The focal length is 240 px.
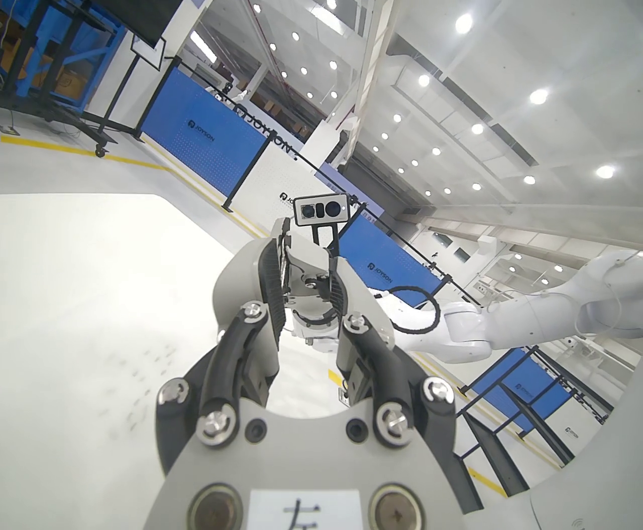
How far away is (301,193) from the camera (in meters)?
3.164

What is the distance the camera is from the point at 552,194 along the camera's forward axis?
13.108 ft

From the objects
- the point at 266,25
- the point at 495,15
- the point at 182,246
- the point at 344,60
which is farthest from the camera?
the point at 266,25

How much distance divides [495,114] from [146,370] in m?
5.160

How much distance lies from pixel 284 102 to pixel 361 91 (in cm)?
251.4

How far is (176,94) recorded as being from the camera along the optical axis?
2902mm

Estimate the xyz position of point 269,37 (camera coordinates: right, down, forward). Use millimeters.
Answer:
(-1011, -5277, 5279)

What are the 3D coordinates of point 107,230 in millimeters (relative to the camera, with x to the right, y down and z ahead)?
(-341, -57, 384)

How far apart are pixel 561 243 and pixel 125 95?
723.6cm

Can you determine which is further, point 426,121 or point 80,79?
point 426,121

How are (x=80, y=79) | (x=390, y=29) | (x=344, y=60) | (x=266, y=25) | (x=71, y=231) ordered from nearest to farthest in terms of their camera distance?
(x=71, y=231), (x=80, y=79), (x=390, y=29), (x=344, y=60), (x=266, y=25)

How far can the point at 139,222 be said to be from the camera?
46.2cm

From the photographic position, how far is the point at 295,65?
555.8 centimetres

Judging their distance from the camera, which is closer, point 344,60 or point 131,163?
point 131,163

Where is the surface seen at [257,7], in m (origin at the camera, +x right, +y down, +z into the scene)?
(-1.195, -5.581, 4.805)

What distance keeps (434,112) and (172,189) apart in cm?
487.0

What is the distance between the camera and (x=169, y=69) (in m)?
2.807

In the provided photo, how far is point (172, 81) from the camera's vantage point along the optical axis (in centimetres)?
285.9

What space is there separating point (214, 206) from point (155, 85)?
1654mm

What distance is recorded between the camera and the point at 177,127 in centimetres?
301.4

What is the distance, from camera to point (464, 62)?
128.38 inches

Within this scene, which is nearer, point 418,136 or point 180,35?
point 180,35

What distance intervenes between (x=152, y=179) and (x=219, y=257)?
243.2cm
